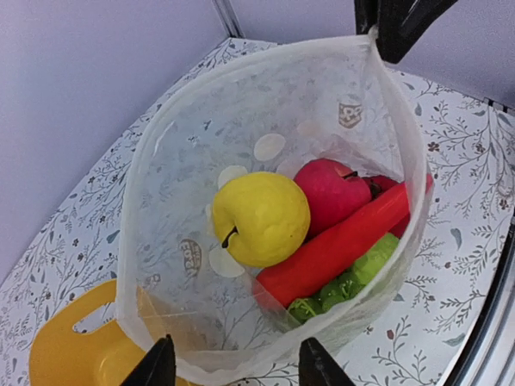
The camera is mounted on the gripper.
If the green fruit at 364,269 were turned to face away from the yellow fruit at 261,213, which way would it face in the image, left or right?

Right.

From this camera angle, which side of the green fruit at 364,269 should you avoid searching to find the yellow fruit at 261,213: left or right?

Right.

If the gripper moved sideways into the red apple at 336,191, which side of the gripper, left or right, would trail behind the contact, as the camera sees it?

Left.

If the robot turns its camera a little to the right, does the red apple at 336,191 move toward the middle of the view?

Yes.

